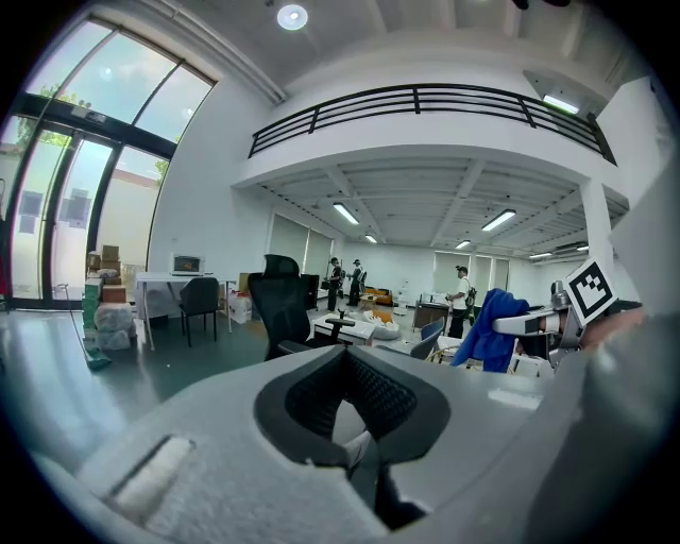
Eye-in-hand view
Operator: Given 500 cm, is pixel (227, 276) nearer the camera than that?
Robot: yes
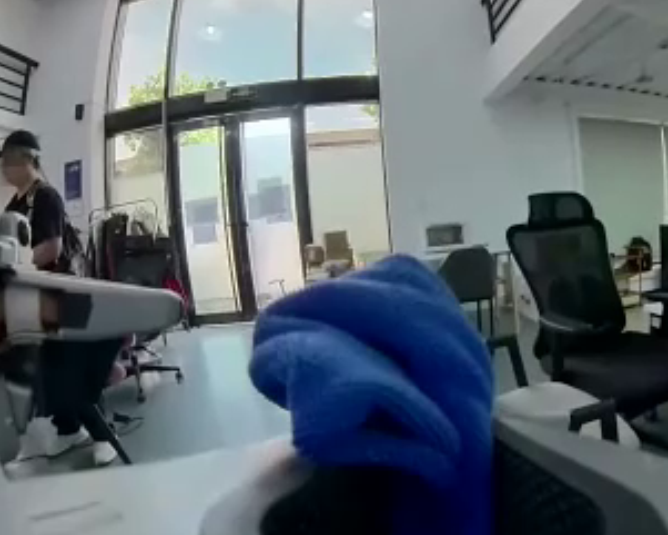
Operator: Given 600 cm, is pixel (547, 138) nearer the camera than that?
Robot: yes
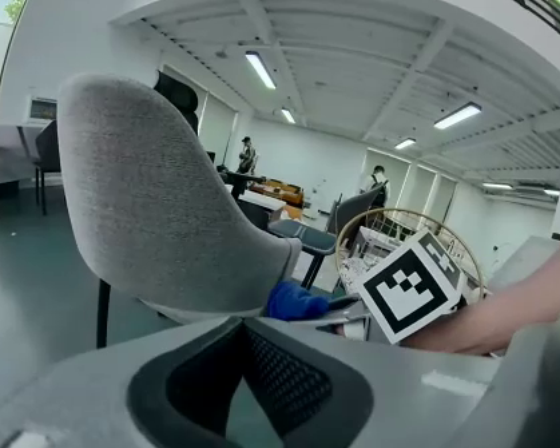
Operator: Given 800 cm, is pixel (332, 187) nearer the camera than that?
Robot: yes
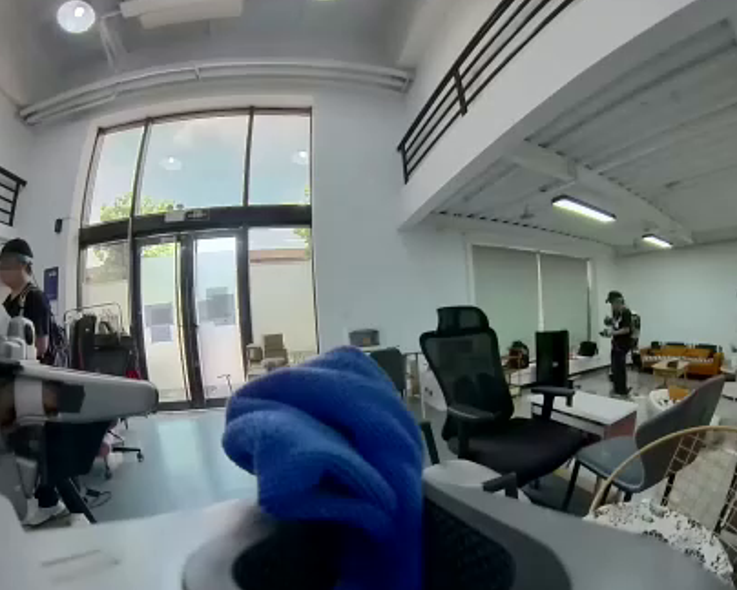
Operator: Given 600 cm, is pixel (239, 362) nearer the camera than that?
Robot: yes
